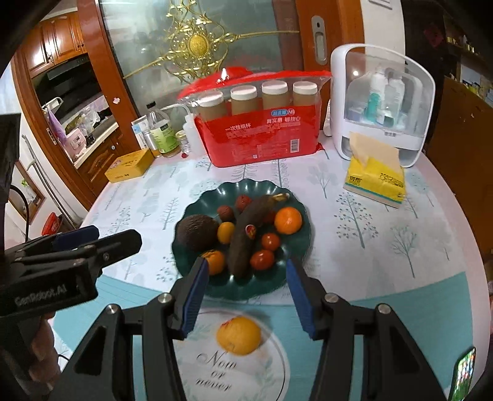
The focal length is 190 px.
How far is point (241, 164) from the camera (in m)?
0.469
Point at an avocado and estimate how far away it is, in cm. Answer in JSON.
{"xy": [197, 230], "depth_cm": 29.2}
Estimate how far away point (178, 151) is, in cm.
57.7
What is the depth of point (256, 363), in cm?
19.5
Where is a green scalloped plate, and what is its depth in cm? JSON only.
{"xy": [223, 286], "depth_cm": 26.7}
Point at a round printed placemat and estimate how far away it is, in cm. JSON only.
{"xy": [238, 373], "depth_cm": 18.7}
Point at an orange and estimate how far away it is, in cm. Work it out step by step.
Pixel: (288, 221)
Opposite edges: (274, 220), (302, 220)
Apparent size = 302 - 274 = 28 px
True size ~ 4.4 cm
Distance from the camera = focal length * true size / apparent size = 190 * 4.4 / 28 = 29.9 cm
